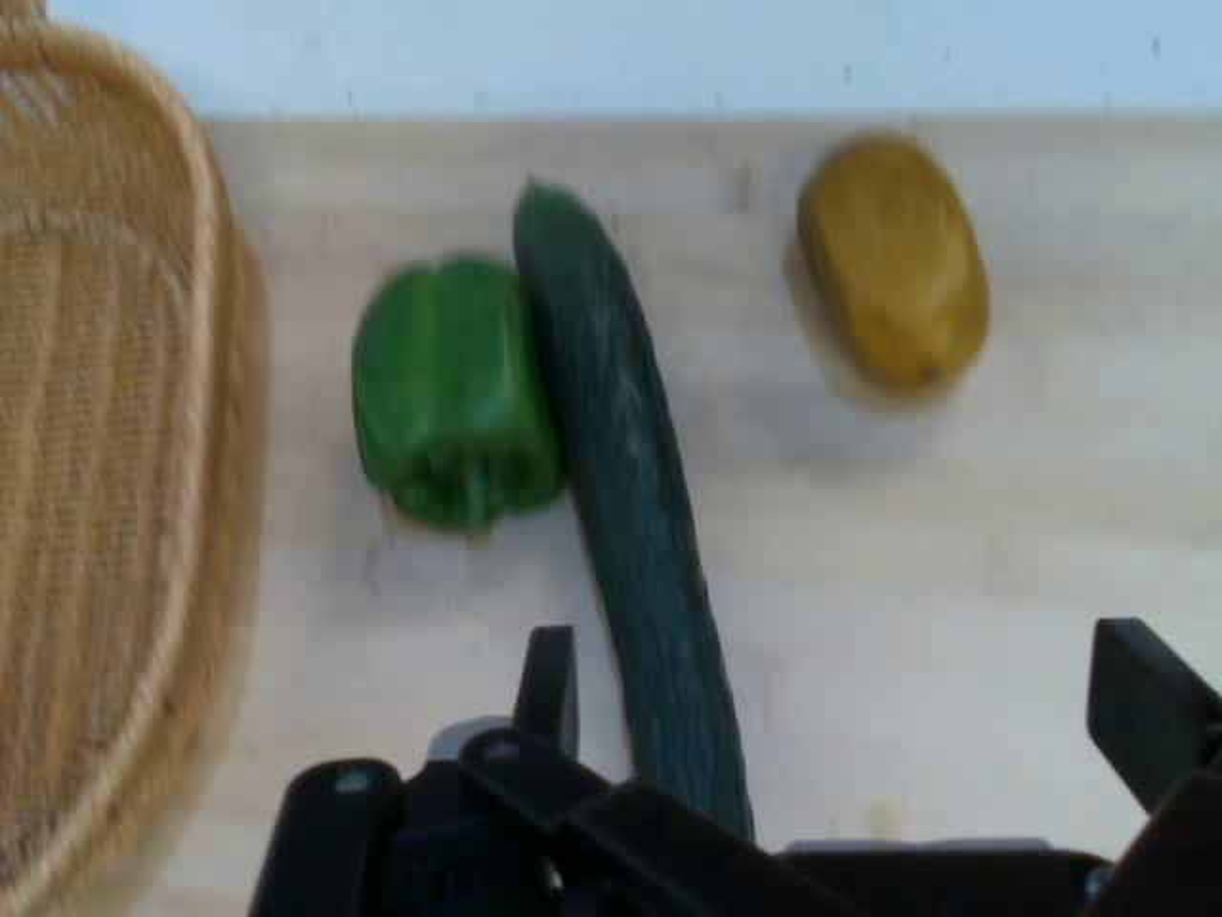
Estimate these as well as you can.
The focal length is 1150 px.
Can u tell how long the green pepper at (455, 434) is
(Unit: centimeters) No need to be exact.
9 centimeters.
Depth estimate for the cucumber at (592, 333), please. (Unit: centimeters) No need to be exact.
40 centimeters.
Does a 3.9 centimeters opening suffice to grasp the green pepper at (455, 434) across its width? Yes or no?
No.
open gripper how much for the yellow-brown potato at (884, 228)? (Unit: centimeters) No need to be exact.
5 centimeters.
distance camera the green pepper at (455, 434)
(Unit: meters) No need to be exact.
0.37 meters.
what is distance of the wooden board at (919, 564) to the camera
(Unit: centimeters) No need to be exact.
39 centimeters.
